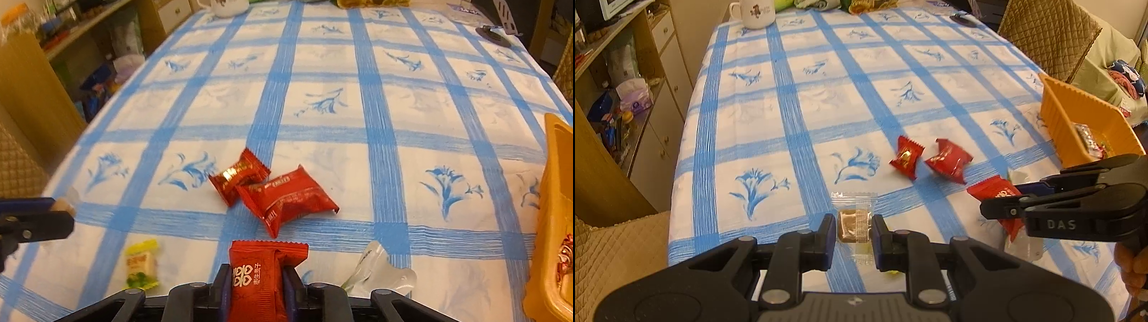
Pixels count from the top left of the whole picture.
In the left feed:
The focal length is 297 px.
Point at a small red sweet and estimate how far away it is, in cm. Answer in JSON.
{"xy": [240, 175], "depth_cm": 24.4}
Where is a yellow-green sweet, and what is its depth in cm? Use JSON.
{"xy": [140, 264], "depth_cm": 21.6}
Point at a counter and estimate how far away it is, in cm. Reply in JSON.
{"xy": [336, 95], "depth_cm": 31.9}
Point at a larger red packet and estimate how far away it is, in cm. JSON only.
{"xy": [289, 199], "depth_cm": 20.8}
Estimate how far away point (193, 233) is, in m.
0.24
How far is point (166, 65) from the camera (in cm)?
44.5
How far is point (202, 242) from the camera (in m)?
0.23
